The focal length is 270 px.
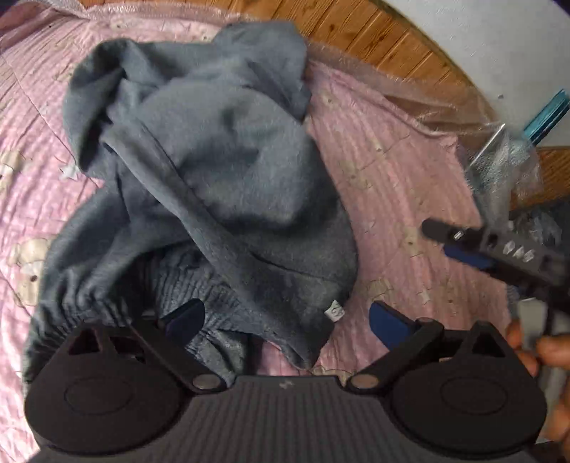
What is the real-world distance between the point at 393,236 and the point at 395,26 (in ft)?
1.550

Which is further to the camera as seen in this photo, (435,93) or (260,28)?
(435,93)

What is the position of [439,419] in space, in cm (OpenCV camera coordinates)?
(3.3, 3.9, 4.1)

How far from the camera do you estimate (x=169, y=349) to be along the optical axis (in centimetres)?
7.2

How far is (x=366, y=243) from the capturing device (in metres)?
0.364

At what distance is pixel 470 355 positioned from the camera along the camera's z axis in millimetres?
61

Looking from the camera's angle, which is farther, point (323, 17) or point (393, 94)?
point (393, 94)

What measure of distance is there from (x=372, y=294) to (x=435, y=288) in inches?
6.32

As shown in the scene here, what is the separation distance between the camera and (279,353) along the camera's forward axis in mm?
239

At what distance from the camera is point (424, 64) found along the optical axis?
19.35 inches

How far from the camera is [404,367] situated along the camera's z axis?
0.212ft

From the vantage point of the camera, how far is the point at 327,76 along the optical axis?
521 millimetres

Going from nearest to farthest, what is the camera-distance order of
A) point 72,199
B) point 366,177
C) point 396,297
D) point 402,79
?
point 72,199, point 396,297, point 366,177, point 402,79

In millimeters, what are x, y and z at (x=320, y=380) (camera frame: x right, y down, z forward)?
(8, 36, 61)

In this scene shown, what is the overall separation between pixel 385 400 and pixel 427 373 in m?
0.015

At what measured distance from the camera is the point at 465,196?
0.663 meters

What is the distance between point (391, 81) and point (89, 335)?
2.381 ft

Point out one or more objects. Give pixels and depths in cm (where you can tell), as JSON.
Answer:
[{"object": "small white label", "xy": [336, 312]}, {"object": "grey hooded sweatshirt", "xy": [221, 171]}, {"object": "pink bear-print bedspread", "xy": [392, 171], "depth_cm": 49.6}]
